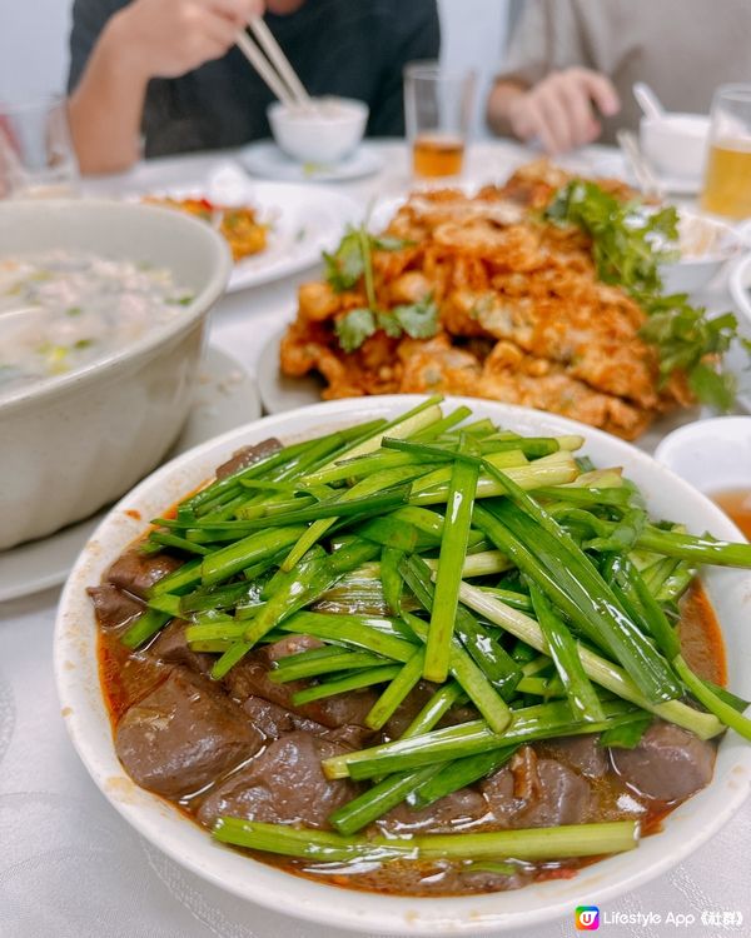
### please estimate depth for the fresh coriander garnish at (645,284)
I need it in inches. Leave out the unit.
27.1

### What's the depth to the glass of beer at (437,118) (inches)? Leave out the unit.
40.3

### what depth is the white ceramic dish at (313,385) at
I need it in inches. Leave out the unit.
26.7

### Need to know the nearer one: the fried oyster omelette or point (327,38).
fried oyster omelette

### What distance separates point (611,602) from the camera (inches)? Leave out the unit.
18.3

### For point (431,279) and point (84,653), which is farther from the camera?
point (431,279)

